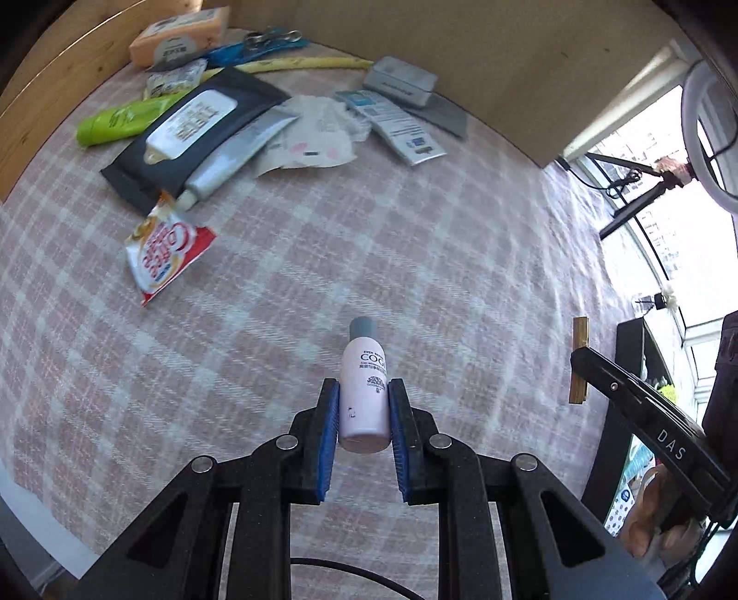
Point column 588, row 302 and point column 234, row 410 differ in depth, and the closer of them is point column 234, row 410.
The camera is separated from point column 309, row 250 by 14.9 cm.
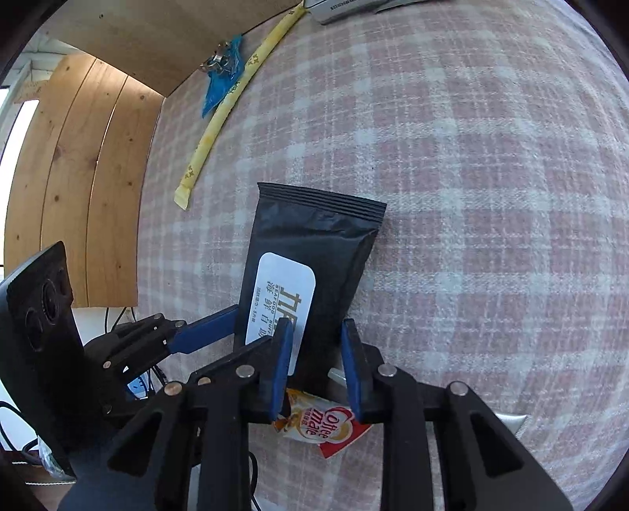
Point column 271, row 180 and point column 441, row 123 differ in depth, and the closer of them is point column 441, row 123.
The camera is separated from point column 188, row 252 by 19.6 cm.
